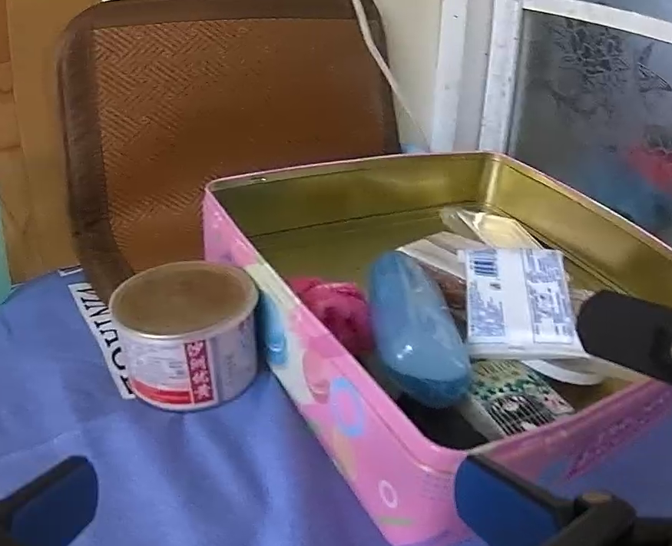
depth at the spot at pixel 256,411: 308 mm
the spot at pixel 53,205 camera range: 489 mm
the spot at pixel 183,501 camera depth: 250 mm
closer one (the spot at pixel 549,441, the spot at pixel 276,470): the spot at pixel 549,441
farther one between the spot at pixel 323,406 and the spot at pixel 389,123: the spot at pixel 389,123
distance the spot at pixel 183,501 to the spot at pixel 53,205: 354 mm
est. distance the spot at pixel 276,470 to the spot at pixel 256,411: 45 mm
